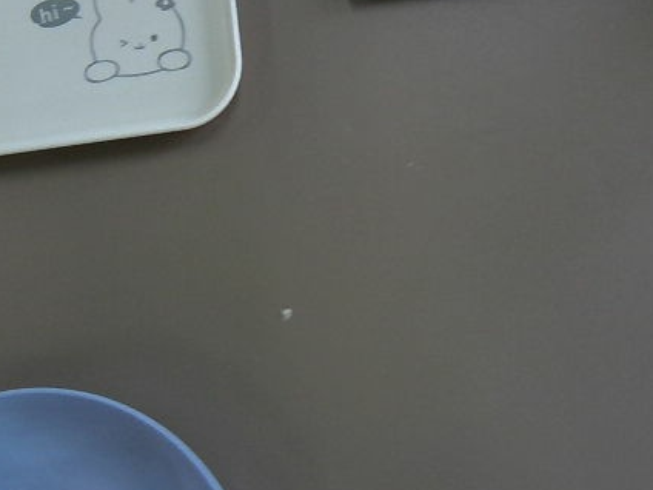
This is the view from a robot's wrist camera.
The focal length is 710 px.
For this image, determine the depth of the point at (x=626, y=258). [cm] Roughly 37.0cm.
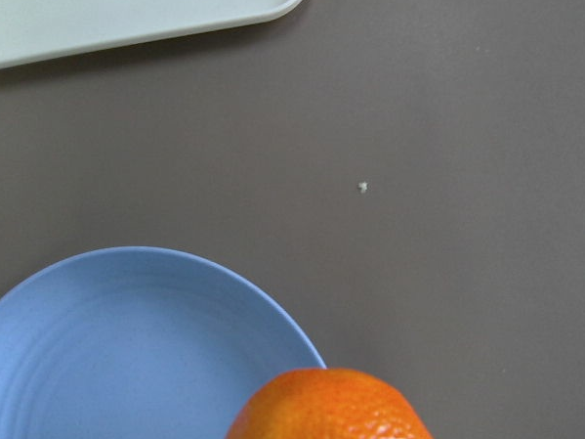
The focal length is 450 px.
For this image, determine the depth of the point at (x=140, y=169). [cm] Roughly 27.4cm.
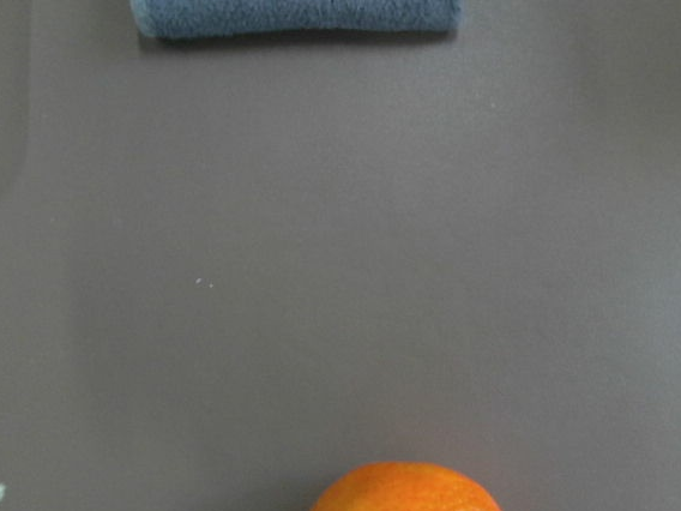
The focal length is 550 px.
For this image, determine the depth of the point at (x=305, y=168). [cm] Roughly 21.0cm.
